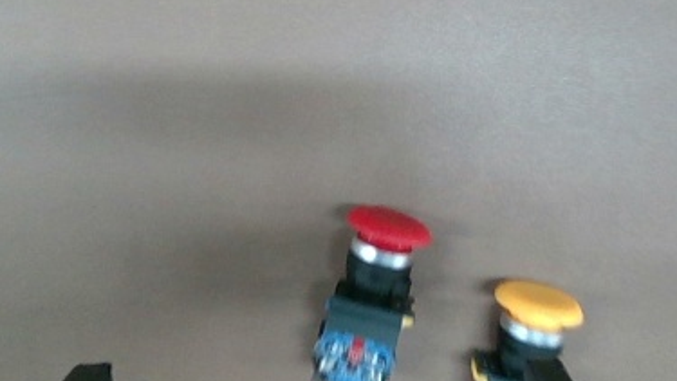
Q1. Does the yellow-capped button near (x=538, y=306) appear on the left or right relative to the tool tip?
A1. right

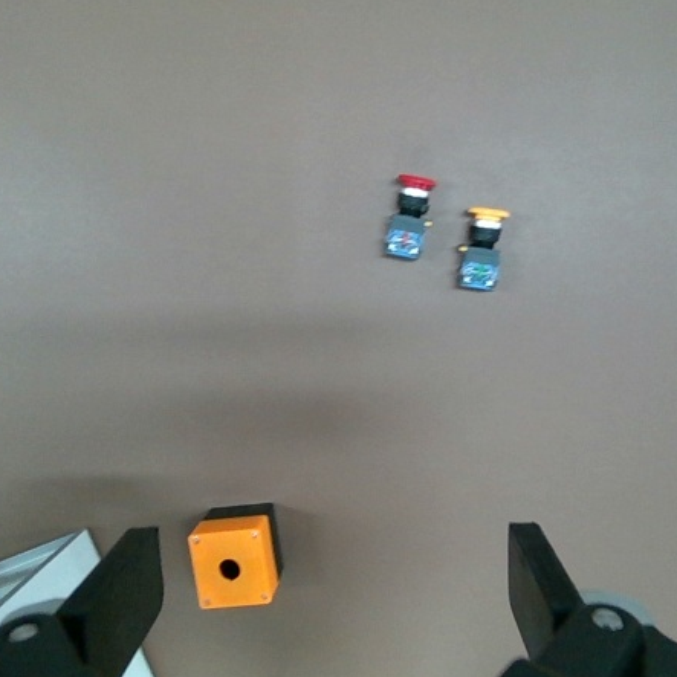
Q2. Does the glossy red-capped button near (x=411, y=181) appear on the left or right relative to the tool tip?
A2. right

